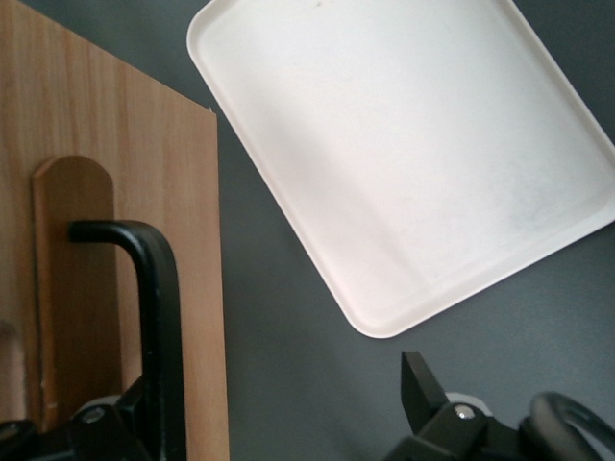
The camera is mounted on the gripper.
Query: Checking: how far is the spot at pixel (241, 44) from the spot at pixel (271, 360), in cm? Answer in a sentence.
Result: I get 33.3 cm.
Query: depth check: the spot at pixel (108, 291) vs the spot at pixel (271, 360), which is farther
Answer in a sentence.
Result: The spot at pixel (271, 360) is farther.
Query: Are the camera and the spot at pixel (241, 44) less than 29 cm apart?
Result: Nope
Query: What's the distance to the spot at pixel (571, 392) from the camera position, in cm? Tell me briefly.
Result: Approximately 32.9 cm.
